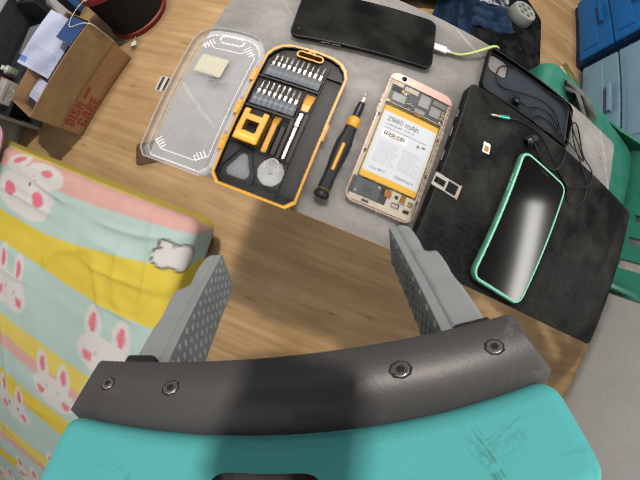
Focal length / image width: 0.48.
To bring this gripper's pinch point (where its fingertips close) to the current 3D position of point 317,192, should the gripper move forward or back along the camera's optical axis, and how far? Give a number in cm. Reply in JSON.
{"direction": "forward", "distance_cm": 13.9}

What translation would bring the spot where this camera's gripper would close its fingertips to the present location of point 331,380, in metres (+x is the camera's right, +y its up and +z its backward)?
(0.009, -0.019, 0.096)

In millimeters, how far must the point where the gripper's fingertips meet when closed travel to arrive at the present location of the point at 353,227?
163

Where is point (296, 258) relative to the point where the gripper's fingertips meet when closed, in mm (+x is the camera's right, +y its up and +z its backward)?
(-65, -47, -779)

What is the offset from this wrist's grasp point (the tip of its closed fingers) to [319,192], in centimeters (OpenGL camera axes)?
(0.6, 5.4, -13.8)

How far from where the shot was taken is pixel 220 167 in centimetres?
29.2

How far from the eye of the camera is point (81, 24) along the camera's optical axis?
1.895 ft

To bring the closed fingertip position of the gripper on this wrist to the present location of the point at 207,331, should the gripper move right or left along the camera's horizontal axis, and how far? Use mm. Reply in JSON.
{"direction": "left", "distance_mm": 39}

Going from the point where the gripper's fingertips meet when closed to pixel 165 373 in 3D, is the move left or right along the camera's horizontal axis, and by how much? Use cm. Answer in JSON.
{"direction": "left", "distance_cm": 3.1}

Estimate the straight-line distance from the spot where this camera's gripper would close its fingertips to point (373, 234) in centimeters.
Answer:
17.0

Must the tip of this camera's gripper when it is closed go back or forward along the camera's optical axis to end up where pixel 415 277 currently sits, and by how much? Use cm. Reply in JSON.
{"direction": "back", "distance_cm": 4.7}

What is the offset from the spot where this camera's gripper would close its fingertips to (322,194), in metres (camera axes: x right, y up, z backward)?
(0.009, 0.052, -0.138)

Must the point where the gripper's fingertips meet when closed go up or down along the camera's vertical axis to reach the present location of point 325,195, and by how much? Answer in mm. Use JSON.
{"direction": "up", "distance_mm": 52}

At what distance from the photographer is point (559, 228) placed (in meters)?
0.295

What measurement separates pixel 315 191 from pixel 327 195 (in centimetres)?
1.2

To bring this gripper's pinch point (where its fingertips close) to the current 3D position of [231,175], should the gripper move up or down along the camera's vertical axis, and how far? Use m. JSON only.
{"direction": "up", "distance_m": 0.074}

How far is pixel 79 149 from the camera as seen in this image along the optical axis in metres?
0.885

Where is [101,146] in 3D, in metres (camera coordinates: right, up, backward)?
(-0.793, 0.339, -0.889)
